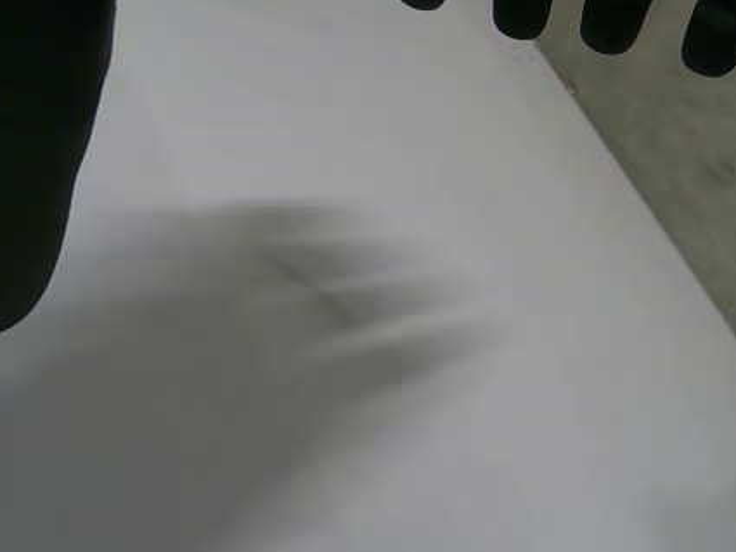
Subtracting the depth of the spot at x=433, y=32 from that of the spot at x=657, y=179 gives 6.6 in.
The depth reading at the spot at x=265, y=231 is 9.4 in.
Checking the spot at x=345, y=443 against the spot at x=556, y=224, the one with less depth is the spot at x=345, y=443.
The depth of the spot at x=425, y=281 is 11.4 in.
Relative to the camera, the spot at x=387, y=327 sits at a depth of 10.0 in.
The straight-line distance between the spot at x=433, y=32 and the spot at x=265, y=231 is 11.7 in.
